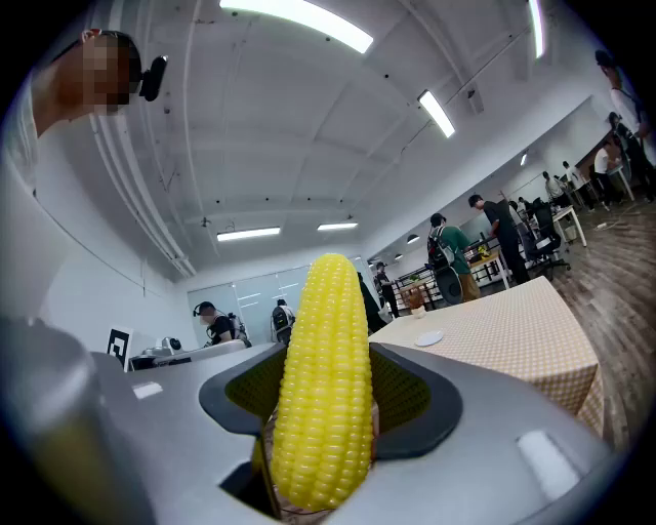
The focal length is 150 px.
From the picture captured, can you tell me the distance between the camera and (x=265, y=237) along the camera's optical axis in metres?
3.821

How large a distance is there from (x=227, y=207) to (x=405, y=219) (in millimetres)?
4207

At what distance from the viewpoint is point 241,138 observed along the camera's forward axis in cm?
168.6

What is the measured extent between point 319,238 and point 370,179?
217.6 cm

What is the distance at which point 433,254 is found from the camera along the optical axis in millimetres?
1646

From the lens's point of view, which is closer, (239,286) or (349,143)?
(349,143)

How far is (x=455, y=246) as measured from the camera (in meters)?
1.498

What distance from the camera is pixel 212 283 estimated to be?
2.866m

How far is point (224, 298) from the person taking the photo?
9.463 ft

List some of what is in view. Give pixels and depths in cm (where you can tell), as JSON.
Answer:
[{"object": "table", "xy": [492, 333]}, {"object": "small white plate", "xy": [428, 337], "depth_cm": 65.6}, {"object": "yellow corn cob", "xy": [326, 379]}]

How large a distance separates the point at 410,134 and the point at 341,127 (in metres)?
1.577

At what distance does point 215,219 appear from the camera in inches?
106.53

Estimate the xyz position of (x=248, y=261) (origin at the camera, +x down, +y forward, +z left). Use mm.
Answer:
(-59, 3422, 1874)

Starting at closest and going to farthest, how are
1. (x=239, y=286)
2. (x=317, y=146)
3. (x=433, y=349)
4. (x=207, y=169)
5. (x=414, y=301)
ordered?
1. (x=433, y=349)
2. (x=414, y=301)
3. (x=207, y=169)
4. (x=317, y=146)
5. (x=239, y=286)

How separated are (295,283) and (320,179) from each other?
2.485 metres

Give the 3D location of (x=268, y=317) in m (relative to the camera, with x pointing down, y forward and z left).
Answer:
(1.155, 3.160, 1.307)

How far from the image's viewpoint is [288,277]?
3.743m

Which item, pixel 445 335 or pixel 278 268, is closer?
pixel 445 335
